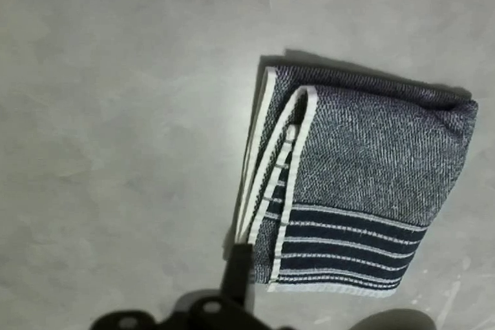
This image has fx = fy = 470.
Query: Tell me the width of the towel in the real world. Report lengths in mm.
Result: The towel measures 213 mm across.
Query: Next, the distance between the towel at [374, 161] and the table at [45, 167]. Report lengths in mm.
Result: distance from the towel to the table is roughly 312 mm
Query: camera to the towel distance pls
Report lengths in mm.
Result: The depth of the towel is 464 mm.
